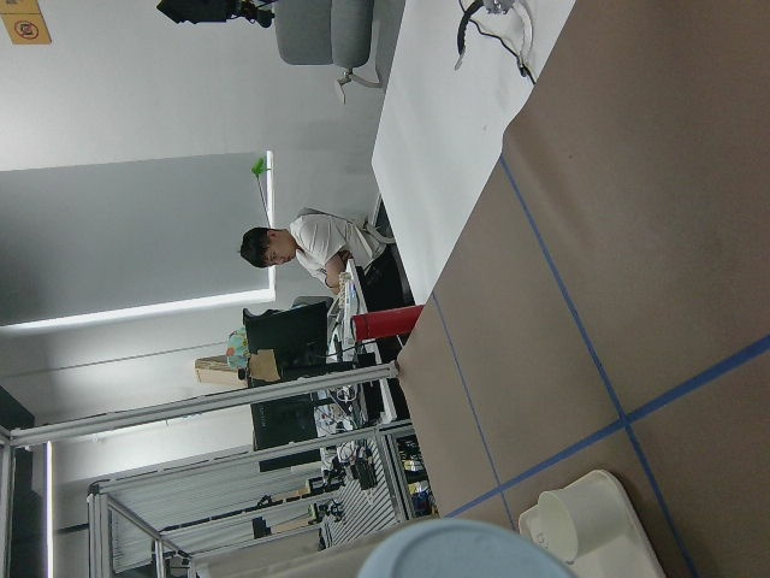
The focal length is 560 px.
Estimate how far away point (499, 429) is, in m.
0.93
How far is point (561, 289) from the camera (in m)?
0.70
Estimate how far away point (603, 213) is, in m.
0.61
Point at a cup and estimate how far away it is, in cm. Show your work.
Pixel: (584, 514)
Endpoints: (543, 531), (624, 508)
Size in the image = √((624 − 543)² + (531 − 508)²) = 84 px
Actual size ≈ 9.8 cm
Distance = focal length × actual size / size in the image = 560 × 9.8 / 84 = 65.3 cm
